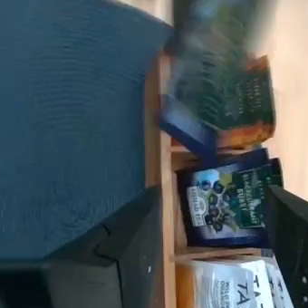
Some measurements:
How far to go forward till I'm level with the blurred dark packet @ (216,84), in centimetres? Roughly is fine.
14 centimetres
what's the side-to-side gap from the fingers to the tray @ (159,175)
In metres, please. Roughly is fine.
Left: 0.03 metres
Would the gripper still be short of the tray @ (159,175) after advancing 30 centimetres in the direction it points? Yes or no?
No
